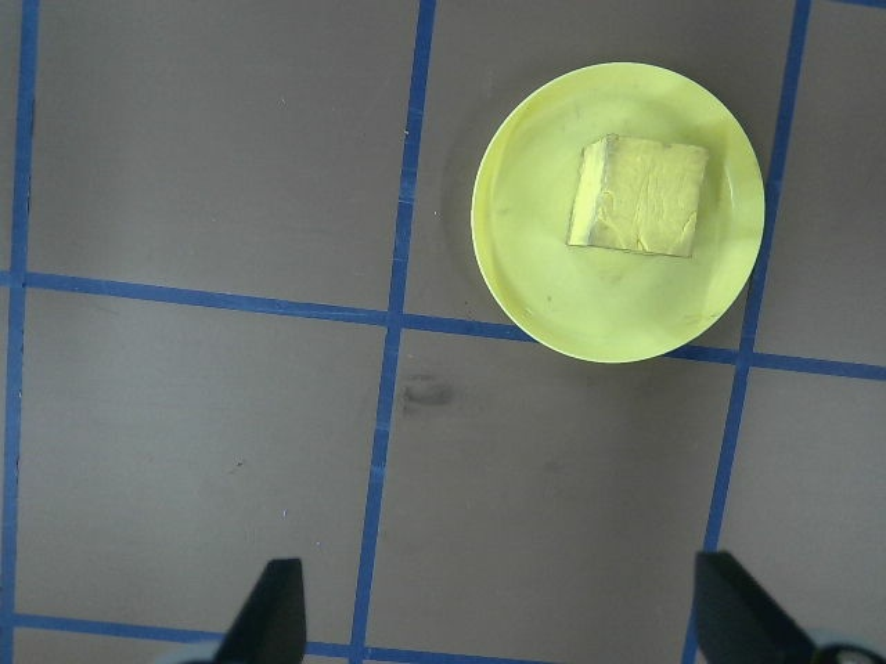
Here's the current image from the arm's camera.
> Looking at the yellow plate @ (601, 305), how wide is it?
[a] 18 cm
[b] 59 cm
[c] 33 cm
a
